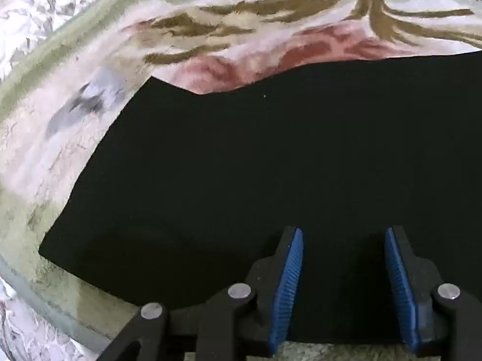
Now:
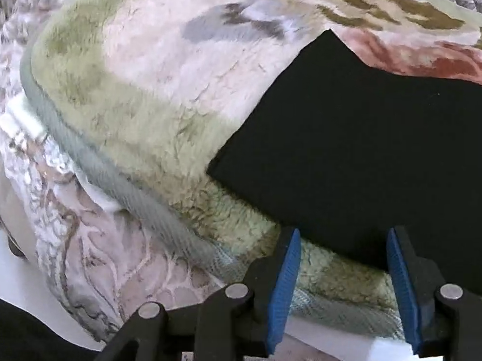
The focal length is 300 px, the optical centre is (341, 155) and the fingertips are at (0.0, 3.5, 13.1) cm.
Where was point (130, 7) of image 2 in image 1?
[7, 126]
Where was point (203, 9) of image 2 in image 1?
[65, 100]
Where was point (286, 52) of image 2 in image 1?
[104, 121]
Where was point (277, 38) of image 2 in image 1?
[94, 111]
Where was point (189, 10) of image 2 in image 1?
[54, 107]
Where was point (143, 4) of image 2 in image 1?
[17, 118]
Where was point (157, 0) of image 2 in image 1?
[27, 110]
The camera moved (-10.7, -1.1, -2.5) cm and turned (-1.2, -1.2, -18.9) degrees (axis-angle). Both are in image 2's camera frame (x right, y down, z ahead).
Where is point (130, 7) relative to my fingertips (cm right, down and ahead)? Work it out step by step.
Same point in image 1: (7, 126)
Lens distortion: too large to triangulate
Estimated depth ≈ 16.5 cm
Right of the camera ≈ -16.0 cm
Down from the camera ≈ -11.3 cm
Offset = (right, down, depth) - fingertips = (-16.0, -11.3, 16.5) - (0.0, 3.5, 13.1) = (-16.0, -14.8, 3.4) cm
Between the fingers? no
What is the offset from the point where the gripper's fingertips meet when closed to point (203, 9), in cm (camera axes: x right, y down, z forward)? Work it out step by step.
Same point in image 1: (65, 100)
Lens distortion: too large to triangulate
Estimated depth ≈ 21.0 cm
Right of the camera ≈ -11.5 cm
Down from the camera ≈ -12.2 cm
Offset = (right, down, depth) - fingertips = (-11.5, -12.2, 21.0) - (0.0, 3.5, 13.1) = (-11.5, -15.7, 7.9) cm
Between the fingers? no
